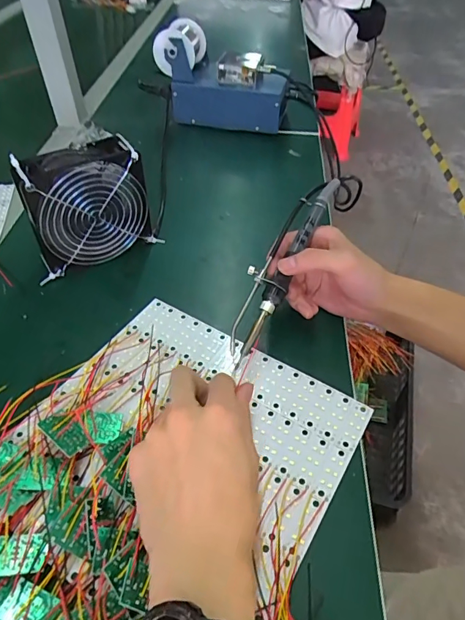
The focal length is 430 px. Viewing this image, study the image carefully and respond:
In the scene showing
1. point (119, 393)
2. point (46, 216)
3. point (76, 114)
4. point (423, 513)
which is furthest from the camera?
point (423, 513)

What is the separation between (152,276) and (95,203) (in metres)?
0.10

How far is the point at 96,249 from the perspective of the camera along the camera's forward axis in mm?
475

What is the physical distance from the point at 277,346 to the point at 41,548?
241 millimetres

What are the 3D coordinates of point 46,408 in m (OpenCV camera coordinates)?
(-0.153, 0.081, 0.357)

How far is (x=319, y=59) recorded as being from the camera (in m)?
1.90

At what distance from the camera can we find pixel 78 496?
11.94 inches

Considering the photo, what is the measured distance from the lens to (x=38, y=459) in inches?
12.68

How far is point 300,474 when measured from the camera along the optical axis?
33.1 cm

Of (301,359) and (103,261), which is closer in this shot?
(301,359)

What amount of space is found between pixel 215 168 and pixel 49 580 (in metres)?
0.55

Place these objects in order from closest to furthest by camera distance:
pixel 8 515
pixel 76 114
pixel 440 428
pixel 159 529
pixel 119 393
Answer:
pixel 159 529, pixel 8 515, pixel 119 393, pixel 76 114, pixel 440 428

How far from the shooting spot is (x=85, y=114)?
73.3 cm

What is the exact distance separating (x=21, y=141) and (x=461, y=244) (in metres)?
1.68

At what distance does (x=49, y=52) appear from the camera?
0.66 m

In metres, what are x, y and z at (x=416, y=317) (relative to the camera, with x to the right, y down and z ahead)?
(0.171, 0.007, 0.405)

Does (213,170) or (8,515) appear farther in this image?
(213,170)

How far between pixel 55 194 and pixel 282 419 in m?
0.31

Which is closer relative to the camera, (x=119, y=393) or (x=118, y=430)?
(x=118, y=430)

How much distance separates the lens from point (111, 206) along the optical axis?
0.45 m

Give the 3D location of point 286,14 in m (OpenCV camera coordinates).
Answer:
(0.152, -0.842, 1.236)

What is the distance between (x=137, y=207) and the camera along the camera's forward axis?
46.7 cm

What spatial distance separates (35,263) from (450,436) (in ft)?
3.55
